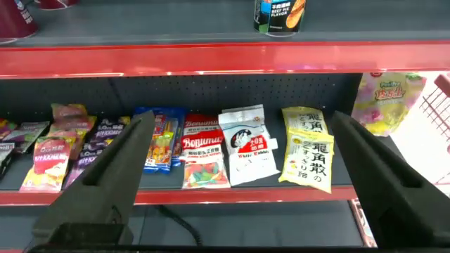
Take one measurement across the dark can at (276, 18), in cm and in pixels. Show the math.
True size ≈ 5.9 cm
Edge pixels: (254, 18), (301, 18)
Size in pixels = 301 − 254 = 47 px
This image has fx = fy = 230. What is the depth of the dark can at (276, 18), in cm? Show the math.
Depth = focal length × true size / size in pixels = 230 × 5.9 / 47 = 28.9 cm
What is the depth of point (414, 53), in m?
0.30
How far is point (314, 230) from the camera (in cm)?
91.3
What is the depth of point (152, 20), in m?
0.35
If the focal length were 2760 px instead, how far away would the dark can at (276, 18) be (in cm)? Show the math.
Depth = focal length × true size / size in pixels = 2760 × 5.9 / 47 = 346.5 cm
